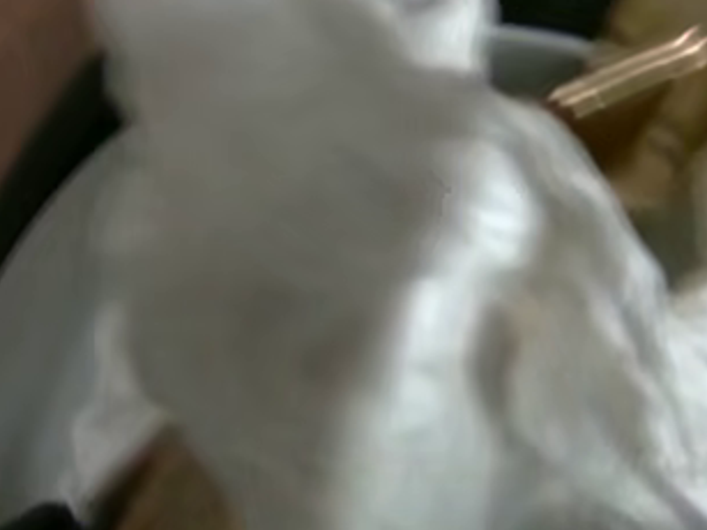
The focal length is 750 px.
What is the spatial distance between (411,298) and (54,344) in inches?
4.03

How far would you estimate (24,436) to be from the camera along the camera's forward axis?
153mm

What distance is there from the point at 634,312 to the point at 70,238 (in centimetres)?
10.8

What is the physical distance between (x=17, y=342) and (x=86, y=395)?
0.017 m

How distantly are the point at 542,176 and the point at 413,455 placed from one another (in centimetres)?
3.0

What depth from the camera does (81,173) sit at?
142 millimetres

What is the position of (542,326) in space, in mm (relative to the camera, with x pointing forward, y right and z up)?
(74, 19, -6)

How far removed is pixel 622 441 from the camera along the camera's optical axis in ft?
0.237

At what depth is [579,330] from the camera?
2.85 inches

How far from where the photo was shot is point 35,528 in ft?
0.279

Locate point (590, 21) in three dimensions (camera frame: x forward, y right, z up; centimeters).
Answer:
(11.8, 3.8, 3.9)

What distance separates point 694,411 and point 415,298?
0.100ft

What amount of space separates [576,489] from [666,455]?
0.40 inches

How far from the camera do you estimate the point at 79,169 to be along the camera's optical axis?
143 millimetres

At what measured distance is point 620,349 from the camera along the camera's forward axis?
71mm

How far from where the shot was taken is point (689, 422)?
0.239ft

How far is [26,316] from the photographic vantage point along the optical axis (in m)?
0.147

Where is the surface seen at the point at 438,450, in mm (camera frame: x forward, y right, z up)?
(75, 9, -19)
